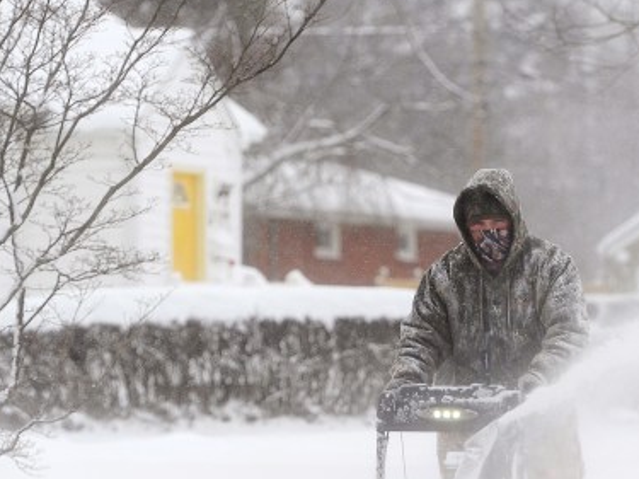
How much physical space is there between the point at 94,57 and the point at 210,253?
31.4m

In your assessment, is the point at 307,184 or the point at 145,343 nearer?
the point at 145,343

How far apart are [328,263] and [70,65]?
61425 mm

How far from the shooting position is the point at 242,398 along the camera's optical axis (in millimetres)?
31881

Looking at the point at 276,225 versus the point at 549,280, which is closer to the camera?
the point at 549,280

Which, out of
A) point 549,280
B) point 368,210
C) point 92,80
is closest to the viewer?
point 549,280

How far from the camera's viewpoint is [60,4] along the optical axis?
48.4 feet

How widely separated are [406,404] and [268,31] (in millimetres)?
4995

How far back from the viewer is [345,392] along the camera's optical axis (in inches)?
1316

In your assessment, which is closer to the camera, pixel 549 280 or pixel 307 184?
pixel 549 280

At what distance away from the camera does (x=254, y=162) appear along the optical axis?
6249 cm

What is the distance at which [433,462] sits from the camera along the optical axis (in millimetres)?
25485

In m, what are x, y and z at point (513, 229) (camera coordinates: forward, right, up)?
(12.57, 0.90, 0.05)

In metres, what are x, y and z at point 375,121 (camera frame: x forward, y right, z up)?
(63.89, 1.31, 2.75)

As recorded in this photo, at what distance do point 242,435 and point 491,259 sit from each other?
18215mm

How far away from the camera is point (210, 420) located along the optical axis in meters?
31.3

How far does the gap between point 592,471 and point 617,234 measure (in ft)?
104

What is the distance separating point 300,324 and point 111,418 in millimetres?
3529

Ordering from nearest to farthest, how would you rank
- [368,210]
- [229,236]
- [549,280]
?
[549,280], [229,236], [368,210]

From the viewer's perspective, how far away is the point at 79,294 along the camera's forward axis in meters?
18.1

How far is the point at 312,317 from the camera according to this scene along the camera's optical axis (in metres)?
32.9

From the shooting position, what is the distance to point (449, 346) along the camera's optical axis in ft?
42.3

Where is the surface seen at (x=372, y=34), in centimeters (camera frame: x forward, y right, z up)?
(7308, 141, 546)
